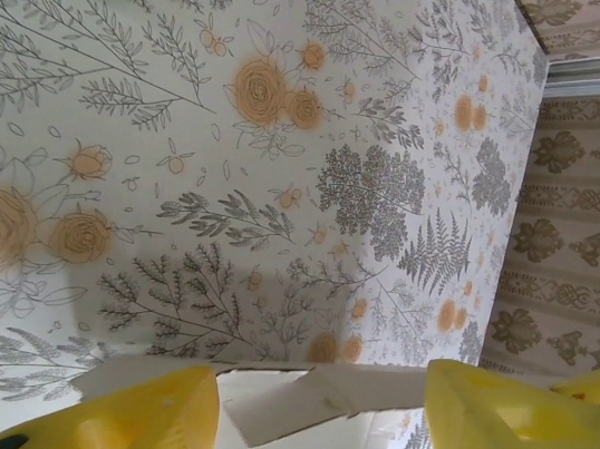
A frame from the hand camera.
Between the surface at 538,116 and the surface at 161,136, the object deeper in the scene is the surface at 538,116.
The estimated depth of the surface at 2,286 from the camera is 207 mm.
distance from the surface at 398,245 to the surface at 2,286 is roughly 325 mm
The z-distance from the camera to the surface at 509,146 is 574 mm.
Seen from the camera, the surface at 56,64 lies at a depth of 208 mm.
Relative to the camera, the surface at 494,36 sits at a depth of 504 mm.
